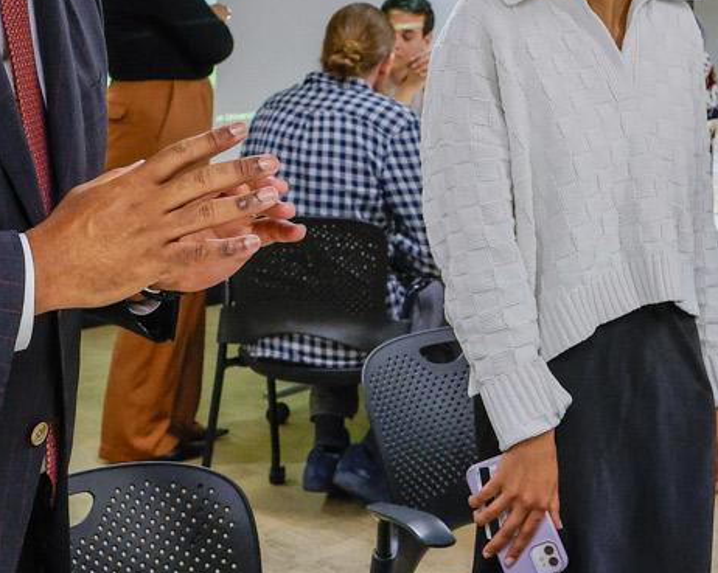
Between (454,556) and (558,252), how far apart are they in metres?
2.33

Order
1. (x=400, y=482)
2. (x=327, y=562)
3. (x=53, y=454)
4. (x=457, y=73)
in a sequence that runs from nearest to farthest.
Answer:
1. (x=53, y=454)
2. (x=457, y=73)
3. (x=400, y=482)
4. (x=327, y=562)

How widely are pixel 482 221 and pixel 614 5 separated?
41 cm

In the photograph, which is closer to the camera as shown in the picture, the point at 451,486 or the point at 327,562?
the point at 451,486

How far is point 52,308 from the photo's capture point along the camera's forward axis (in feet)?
3.96

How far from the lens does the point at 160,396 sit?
15.9 feet

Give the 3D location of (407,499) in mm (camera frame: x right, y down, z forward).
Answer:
(82, 354, 2692)

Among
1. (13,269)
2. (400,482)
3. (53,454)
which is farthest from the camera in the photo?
(400,482)

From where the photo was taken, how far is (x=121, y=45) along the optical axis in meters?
4.73

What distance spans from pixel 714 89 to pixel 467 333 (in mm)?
4195

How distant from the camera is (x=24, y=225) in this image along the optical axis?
1.30 metres

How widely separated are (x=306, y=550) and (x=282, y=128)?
117cm

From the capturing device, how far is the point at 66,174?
1.39 m

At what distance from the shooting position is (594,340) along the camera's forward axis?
6.95 ft

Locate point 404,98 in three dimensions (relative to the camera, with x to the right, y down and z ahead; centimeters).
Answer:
(17, -69, 583)

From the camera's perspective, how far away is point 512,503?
6.85 feet

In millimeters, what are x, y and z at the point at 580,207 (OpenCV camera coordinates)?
(289, -104, 2070)

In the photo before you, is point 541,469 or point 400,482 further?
point 400,482

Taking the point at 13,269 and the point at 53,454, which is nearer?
the point at 13,269

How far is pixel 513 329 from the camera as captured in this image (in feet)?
6.68

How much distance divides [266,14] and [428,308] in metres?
3.35

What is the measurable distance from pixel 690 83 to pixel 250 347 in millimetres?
2409

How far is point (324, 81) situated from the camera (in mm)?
4560
